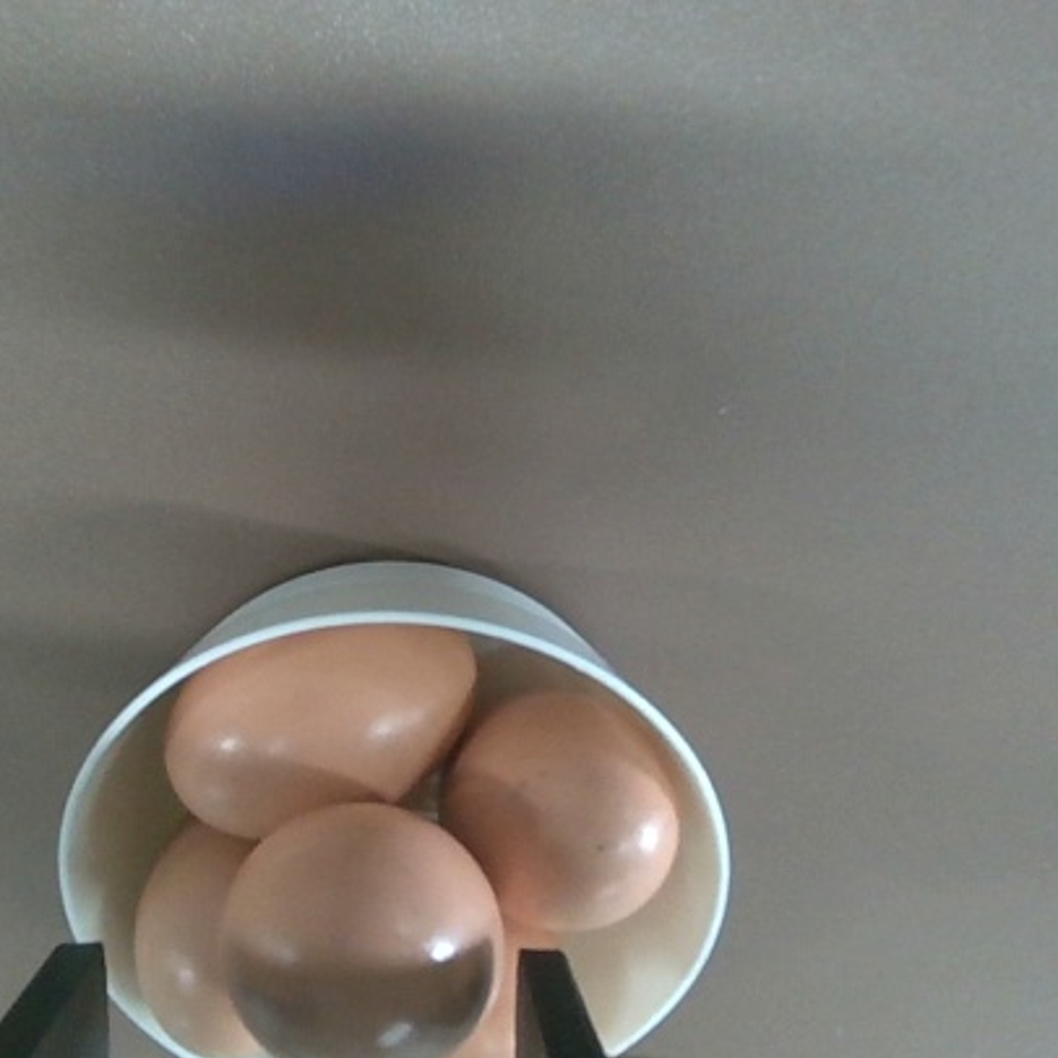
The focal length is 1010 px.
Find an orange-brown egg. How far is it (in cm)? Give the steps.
Position in the image: (553, 788)
Edges: (499, 707), (634, 911)
Size in pixels = sqrt((634 - 499)**2 + (911 - 707)**2) = 245 px
True size ~ 4.2 cm
Distance = focal length * true size / size in pixels = 1010 * 4.2 / 245 = 17.3 cm
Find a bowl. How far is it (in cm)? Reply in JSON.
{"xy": [634, 965], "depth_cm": 19.4}
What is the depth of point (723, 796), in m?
0.22
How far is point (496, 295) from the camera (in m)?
0.17
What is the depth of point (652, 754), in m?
0.17
